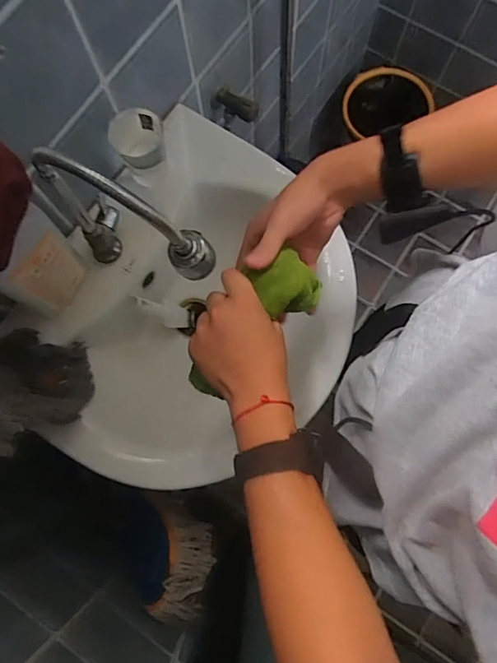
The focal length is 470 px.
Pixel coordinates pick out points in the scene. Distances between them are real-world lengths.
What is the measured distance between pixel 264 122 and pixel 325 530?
0.94m

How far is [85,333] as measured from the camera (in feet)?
2.27

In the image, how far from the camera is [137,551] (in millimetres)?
856

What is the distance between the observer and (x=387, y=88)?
1390mm

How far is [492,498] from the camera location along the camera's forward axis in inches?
9.62

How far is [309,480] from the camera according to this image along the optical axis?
381 mm

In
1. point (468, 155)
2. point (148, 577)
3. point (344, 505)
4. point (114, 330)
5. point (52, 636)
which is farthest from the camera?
point (148, 577)

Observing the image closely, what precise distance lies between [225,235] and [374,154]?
33.1 centimetres

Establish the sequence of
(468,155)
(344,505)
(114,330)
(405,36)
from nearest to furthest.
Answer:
(468,155) < (344,505) < (114,330) < (405,36)

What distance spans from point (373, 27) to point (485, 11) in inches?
12.35

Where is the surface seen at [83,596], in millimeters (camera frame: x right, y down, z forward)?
(-242, 390, 692)

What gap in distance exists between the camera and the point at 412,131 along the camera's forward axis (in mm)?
423

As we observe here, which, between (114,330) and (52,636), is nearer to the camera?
(52,636)

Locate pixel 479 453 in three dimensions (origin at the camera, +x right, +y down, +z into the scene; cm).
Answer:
(13.7, 7.3, 28.0)

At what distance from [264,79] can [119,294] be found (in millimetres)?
554

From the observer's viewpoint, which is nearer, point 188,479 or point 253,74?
point 188,479

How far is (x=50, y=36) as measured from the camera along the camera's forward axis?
0.48 metres

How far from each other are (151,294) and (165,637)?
535 mm

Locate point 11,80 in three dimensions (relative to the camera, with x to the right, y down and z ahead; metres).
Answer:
(-0.231, -0.245, 0.459)

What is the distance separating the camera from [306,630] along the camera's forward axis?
33.0 cm

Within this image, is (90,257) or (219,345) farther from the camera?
(90,257)

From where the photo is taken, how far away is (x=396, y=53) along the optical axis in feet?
4.55

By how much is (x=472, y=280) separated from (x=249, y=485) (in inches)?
9.28
